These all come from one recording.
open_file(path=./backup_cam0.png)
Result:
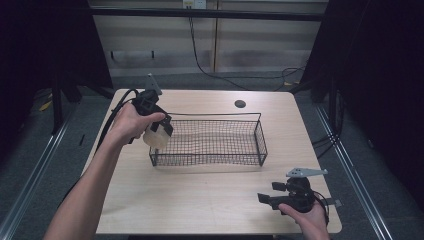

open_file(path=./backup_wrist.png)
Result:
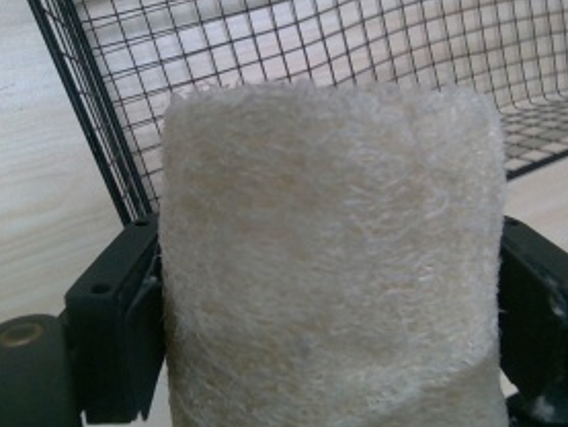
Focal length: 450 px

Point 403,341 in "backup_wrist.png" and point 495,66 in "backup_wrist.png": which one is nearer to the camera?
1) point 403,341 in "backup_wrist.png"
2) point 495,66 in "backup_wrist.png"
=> 1)
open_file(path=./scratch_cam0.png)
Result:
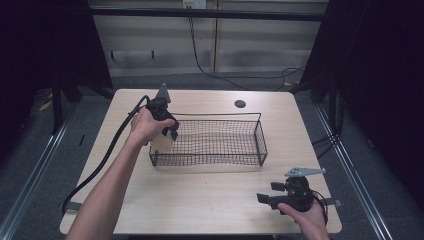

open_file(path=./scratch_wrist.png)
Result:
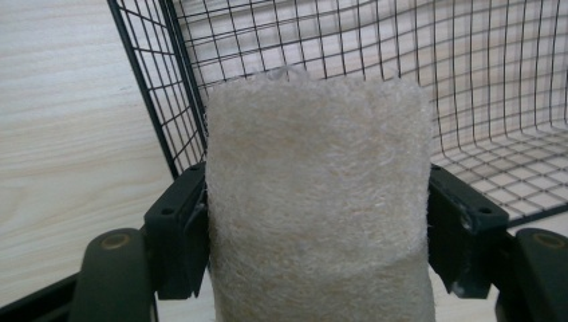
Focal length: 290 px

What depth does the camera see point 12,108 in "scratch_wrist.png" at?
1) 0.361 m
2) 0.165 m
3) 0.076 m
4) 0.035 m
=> 2)
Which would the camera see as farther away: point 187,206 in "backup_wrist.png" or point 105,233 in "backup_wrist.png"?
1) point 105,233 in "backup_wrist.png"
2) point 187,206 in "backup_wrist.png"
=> 1)
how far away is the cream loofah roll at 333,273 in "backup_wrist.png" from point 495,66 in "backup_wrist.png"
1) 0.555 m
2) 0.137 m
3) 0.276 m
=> 3)
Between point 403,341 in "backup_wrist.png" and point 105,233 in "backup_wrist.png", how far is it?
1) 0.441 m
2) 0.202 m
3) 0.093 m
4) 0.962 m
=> 2)
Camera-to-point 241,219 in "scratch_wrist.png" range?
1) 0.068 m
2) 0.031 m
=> 1)
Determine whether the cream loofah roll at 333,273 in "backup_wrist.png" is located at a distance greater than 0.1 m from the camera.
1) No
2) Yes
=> 1)
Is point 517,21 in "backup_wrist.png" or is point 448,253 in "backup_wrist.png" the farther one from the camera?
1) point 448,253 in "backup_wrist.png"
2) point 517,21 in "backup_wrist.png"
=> 2)
